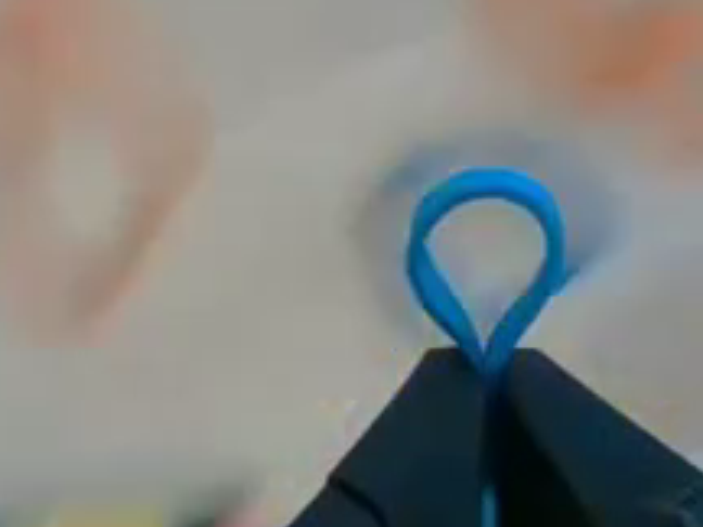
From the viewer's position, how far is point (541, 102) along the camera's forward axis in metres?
0.311

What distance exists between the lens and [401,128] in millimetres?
283

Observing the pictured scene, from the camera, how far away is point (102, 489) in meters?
0.217

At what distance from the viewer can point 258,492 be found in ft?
0.763

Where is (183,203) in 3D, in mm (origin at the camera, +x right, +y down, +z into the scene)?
(-39, -14, 246)

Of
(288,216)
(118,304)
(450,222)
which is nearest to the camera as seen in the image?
(118,304)

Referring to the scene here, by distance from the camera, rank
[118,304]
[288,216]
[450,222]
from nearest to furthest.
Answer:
[118,304] < [288,216] < [450,222]

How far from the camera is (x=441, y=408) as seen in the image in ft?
0.295

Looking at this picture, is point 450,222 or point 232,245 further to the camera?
point 450,222

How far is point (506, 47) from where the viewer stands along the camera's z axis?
31.2 centimetres

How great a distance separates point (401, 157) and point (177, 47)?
6.5 centimetres

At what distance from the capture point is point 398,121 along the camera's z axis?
0.283m

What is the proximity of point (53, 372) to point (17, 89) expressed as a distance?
0.064m

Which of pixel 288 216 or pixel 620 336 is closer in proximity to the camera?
pixel 288 216

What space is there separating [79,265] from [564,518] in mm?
172

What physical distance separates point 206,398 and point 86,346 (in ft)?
0.093

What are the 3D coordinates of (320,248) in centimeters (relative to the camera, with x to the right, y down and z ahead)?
(-0.7, -0.4, 26.0)

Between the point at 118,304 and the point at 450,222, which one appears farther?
the point at 450,222

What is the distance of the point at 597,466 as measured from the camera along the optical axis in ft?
0.256

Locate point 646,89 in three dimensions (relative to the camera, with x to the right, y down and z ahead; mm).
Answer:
(95, -56, 336)

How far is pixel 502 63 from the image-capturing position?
12.17 inches

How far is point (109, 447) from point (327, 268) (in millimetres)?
69

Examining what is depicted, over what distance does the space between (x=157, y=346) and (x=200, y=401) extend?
0.050ft
